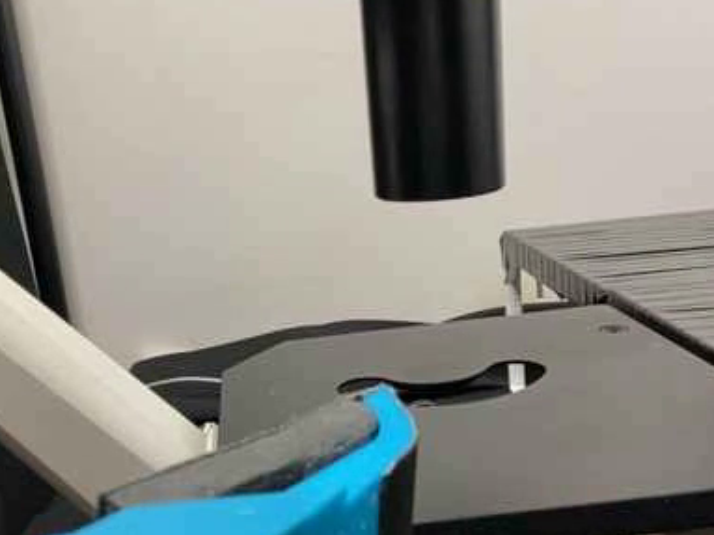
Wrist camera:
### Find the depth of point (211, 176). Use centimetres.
roughly 116.8 centimetres

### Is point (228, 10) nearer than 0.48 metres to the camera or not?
no

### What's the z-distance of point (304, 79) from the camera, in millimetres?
roughly 1149 millimetres

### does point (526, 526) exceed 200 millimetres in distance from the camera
yes

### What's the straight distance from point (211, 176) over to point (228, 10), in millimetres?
roughly 221 millimetres

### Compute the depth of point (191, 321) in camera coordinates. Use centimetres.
roughly 121.2 centimetres

